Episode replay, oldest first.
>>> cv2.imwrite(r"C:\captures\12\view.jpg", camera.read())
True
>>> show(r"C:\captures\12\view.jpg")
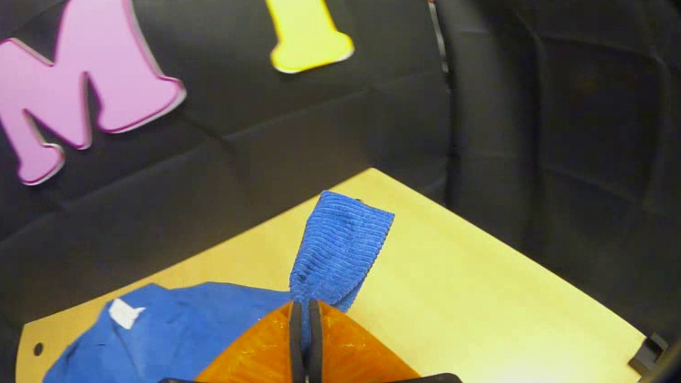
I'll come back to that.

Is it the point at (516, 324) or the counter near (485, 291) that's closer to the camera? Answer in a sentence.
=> The nearer to the camera, of the point at (516, 324) and the counter near (485, 291), is the point at (516, 324).
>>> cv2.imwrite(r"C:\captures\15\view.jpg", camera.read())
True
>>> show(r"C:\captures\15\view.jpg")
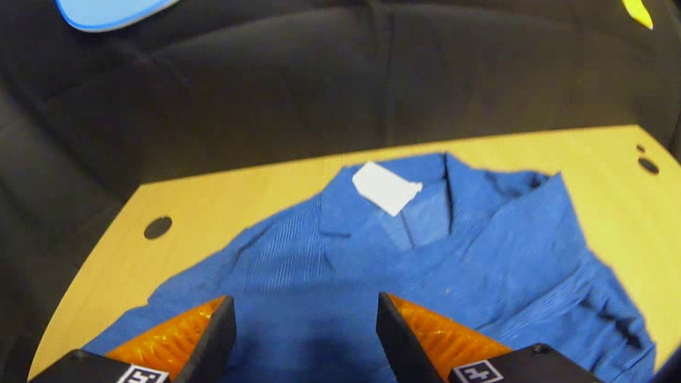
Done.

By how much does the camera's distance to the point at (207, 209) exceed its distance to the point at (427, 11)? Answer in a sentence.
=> Relative to the camera, the point at (207, 209) is deeper than the point at (427, 11) by 11.9 cm.
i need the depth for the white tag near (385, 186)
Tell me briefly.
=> The white tag near (385, 186) sits 39.7 cm from the camera.
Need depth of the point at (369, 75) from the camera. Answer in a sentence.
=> The distance between the camera and the point at (369, 75) comes out to 39.1 cm.
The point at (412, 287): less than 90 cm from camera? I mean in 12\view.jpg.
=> yes
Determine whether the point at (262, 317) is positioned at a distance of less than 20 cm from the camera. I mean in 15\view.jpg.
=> no
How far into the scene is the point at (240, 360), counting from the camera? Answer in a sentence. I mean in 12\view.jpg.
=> From the look of it, the point at (240, 360) is 8.0 cm from the camera.
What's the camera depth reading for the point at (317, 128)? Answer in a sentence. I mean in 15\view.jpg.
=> The point at (317, 128) lies at roughly 45.6 cm from the camera.
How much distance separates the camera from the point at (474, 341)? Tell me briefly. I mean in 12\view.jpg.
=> The point at (474, 341) sits 28.8 cm from the camera.
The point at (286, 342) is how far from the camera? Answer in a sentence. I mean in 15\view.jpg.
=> From where the picture was taken, the point at (286, 342) is about 22.5 cm away.
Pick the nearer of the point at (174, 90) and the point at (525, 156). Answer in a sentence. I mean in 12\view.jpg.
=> Measured from the camera, the closer of the point at (174, 90) and the point at (525, 156) is the point at (174, 90).
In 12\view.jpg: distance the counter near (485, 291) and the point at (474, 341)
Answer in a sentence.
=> The 3D distance between the counter near (485, 291) and the point at (474, 341) comes to 8.5 cm.
